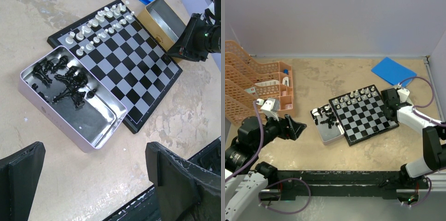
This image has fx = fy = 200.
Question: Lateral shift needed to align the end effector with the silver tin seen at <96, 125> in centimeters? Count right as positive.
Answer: -1.6

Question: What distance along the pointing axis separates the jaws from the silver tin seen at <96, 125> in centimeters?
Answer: 18.1

